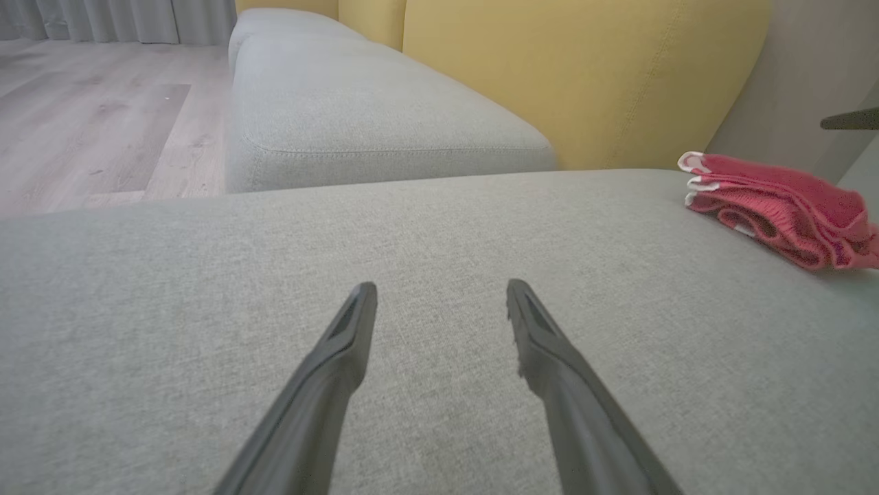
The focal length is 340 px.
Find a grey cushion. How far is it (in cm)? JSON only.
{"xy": [172, 298], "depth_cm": 15.7}
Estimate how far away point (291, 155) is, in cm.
43.6
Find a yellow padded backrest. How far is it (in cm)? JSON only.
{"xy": [621, 73], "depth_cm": 55.6}
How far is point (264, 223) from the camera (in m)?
0.224
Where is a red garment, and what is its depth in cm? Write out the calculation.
Position in the image: (777, 203)
Edges: (767, 244), (795, 170)
Span in the image = sqrt((795 - 767)^2 + (244 - 170)^2) = 79 px
Real span ≈ 6.9 cm
Distance = focal length * real span / span in the image = 340 * 6.9 / 79 = 29.7 cm
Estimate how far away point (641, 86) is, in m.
0.545
